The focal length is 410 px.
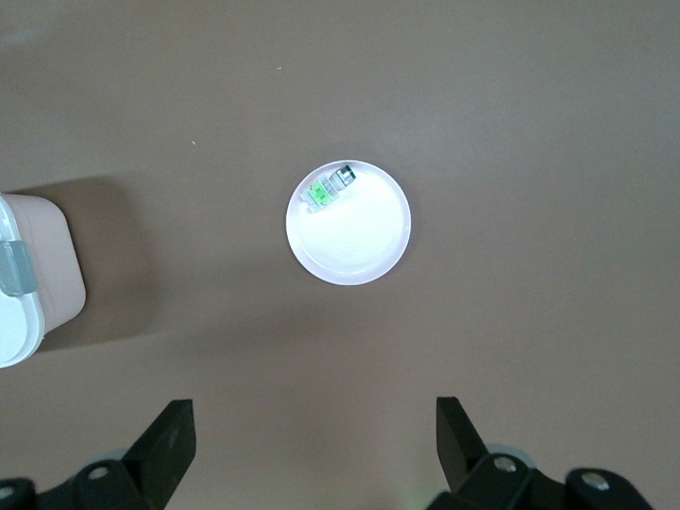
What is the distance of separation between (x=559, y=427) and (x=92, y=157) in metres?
0.851

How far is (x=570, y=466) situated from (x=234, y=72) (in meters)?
0.821

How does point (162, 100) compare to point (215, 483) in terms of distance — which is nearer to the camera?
point (162, 100)

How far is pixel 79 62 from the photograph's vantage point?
0.599 metres

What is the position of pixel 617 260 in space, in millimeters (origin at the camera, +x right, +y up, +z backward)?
(421, -6, -623)

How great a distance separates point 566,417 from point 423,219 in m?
0.402

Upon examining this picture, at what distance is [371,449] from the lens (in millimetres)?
680

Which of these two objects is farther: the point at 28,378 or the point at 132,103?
the point at 28,378

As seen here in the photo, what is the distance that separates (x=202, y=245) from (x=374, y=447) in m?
0.431

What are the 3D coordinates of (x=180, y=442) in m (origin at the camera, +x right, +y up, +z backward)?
(-0.054, -0.062, -0.136)

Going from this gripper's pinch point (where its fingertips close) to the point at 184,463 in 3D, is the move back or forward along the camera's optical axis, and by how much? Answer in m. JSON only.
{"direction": "back", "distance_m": 0.026}

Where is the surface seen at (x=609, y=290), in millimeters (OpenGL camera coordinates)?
(413, -52, -630)

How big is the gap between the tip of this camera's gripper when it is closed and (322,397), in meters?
0.532

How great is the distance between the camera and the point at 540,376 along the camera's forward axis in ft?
2.143

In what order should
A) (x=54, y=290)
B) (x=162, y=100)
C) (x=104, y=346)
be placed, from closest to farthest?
(x=54, y=290) → (x=162, y=100) → (x=104, y=346)

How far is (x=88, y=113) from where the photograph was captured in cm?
60.9

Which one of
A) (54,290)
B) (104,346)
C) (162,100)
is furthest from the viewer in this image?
(104,346)

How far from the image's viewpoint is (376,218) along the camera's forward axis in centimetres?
62.1

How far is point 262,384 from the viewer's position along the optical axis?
2.188 feet

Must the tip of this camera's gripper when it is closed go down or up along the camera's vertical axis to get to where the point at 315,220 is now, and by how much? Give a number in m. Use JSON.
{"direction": "up", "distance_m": 0.114}

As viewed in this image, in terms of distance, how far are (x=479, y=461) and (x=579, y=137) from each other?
24.48 inches

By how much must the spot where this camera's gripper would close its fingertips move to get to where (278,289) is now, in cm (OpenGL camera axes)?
(-8.8, 0.8, -47.9)

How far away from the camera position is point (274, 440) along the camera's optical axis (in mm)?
681

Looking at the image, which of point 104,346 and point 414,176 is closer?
point 414,176

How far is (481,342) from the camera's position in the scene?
0.647 metres

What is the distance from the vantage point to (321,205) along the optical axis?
1.958 ft

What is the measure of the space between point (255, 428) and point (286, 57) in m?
0.583
